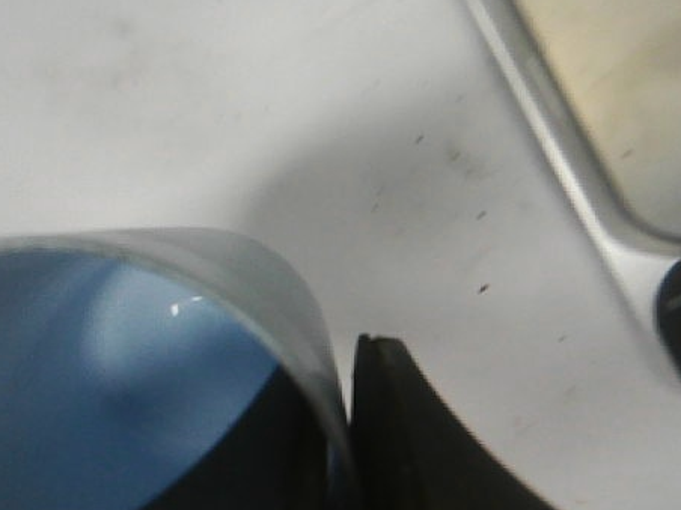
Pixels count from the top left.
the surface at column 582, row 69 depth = 18.4 cm
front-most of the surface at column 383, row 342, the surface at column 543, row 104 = the surface at column 383, row 342
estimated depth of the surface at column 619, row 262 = 20.7 cm
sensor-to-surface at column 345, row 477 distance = 9.7 cm
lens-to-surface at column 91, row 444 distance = 16.9 cm
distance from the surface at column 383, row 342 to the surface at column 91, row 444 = 8.3 cm
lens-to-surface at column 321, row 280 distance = 23.4 cm
